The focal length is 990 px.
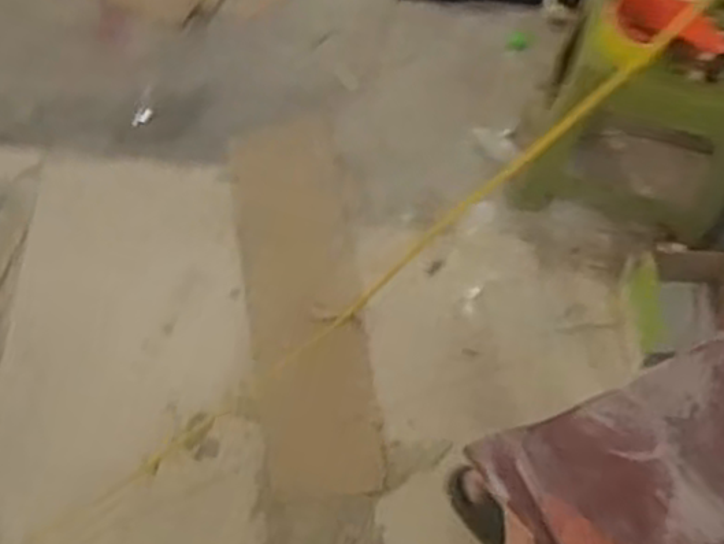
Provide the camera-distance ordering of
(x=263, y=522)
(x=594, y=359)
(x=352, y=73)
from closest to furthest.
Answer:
(x=263, y=522) < (x=594, y=359) < (x=352, y=73)

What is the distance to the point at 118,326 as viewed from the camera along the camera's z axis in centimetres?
150.1

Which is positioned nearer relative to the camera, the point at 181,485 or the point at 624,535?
the point at 624,535

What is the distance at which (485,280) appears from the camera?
5.150ft

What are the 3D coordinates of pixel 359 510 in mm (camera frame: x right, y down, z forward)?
(-4, 338, 1401)

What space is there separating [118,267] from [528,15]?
86.9 centimetres

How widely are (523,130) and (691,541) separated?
1.27 metres

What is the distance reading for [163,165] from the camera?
163.5cm

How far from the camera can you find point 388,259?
1.59 meters

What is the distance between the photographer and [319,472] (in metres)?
1.42

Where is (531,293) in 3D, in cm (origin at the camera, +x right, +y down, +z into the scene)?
(26.7, 3.5, 157.8)

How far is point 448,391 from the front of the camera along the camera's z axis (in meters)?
1.50

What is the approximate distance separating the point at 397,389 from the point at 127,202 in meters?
0.54

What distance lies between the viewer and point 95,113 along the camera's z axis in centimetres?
173.5

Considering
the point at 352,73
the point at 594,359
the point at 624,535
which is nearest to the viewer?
the point at 624,535

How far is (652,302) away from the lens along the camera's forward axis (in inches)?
60.01

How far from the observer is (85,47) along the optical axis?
170.4 centimetres

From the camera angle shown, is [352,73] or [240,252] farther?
[352,73]

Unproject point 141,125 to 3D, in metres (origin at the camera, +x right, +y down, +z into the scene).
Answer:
(-0.374, -0.248, 1.662)

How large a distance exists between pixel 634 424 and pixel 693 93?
3.167 ft

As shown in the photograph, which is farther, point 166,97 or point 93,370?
point 166,97

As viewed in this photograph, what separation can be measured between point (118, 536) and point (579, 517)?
1.00m

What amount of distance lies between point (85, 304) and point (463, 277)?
0.59 m
